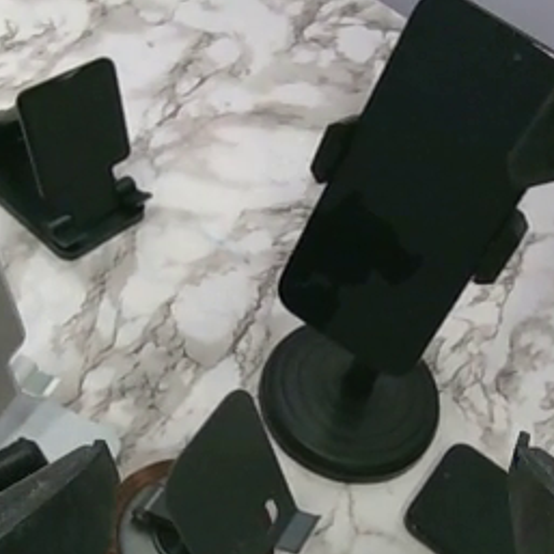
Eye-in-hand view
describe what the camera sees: A white marble-patterned surface with several stands, including a dark phone held in a clamp on a black stand, another dark flat item lying at the lower right, and dark gripper parts at the edges.
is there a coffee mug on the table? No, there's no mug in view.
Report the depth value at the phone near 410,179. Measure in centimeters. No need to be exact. 34 cm
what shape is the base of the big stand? It's a round disc.
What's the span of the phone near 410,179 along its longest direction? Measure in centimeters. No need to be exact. 15 cm
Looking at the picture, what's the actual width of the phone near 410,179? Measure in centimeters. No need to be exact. 7 cm
